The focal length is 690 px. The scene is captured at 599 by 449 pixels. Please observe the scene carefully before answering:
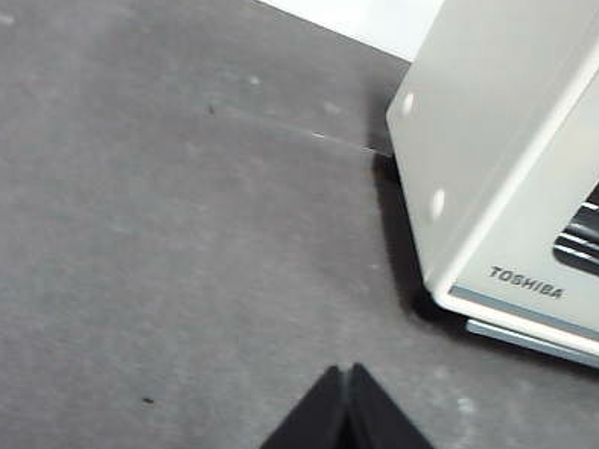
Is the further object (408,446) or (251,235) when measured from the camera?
(251,235)

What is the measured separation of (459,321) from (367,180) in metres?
0.136

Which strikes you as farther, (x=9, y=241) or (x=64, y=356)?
(x=9, y=241)

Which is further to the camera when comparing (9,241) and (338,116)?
(338,116)

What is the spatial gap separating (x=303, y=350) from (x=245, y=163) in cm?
15.5

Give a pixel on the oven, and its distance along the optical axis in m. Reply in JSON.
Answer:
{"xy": [578, 157], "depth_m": 0.291}

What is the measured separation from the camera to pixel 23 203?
1.072ft

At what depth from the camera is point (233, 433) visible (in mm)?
266

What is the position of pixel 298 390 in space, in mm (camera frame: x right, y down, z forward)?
(0, 71, 297)

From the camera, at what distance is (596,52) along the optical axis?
0.860 feet

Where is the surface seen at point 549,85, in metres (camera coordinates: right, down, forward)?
(0.105, -0.058, 0.285)

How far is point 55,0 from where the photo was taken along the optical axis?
51.7cm

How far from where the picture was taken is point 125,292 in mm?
305

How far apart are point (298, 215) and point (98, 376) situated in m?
0.172

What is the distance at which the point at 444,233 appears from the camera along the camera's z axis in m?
0.339

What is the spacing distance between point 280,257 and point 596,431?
188 millimetres

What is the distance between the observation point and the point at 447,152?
0.367 meters

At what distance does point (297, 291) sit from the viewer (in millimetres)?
349
